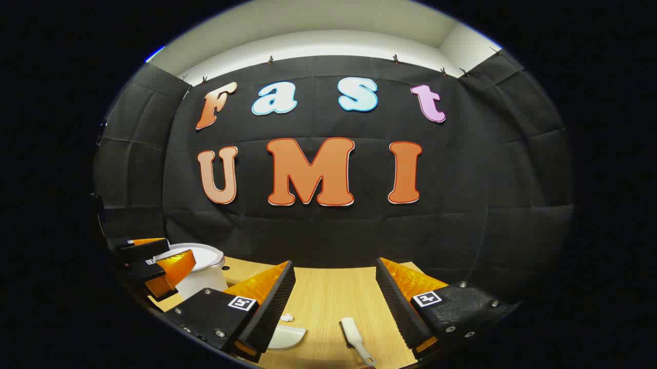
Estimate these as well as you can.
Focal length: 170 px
how far away is the spot at column 205, row 107 from the camera in this shot
1. 249.7 centimeters
2. 26.1 centimeters
3. 55.4 centimeters
4. 117.6 centimeters
3. 55.4 centimeters

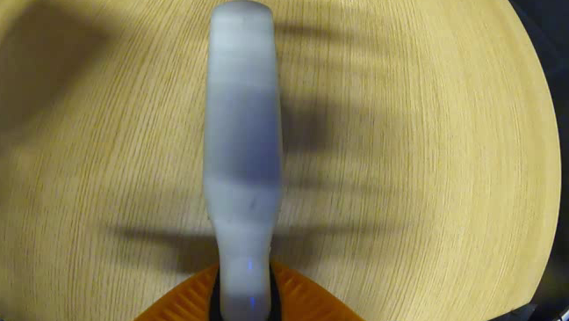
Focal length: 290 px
how far away is the spot at column 356, row 11 from the camera in this shot
1. 12.4 centimeters
2. 18.8 centimeters
2. 18.8 centimeters

